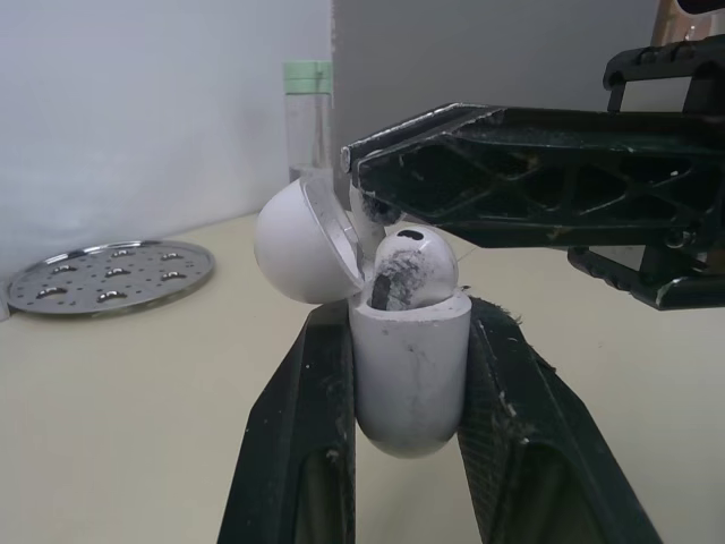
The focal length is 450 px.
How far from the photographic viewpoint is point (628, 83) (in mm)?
104

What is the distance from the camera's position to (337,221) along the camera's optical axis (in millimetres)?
78

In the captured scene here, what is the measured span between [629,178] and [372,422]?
2.52 inches

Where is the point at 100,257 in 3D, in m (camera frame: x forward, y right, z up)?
(0.599, -0.357, 0.020)

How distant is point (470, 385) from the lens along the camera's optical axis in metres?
0.07

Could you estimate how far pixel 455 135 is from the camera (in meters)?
0.08

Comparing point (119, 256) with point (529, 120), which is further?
point (119, 256)

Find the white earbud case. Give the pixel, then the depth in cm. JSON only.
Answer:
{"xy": [409, 368], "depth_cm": 6.9}

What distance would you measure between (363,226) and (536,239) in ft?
0.11

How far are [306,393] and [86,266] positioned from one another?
2.027 feet

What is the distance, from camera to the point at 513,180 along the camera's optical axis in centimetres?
7.7

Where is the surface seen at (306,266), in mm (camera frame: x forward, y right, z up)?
(73, -9, 1)

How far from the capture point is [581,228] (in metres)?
0.08

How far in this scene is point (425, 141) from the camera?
0.251ft

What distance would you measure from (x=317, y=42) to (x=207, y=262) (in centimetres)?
55.4

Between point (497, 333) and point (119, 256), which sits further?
point (119, 256)

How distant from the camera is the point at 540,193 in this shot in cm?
7.8

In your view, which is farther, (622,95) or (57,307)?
(57,307)
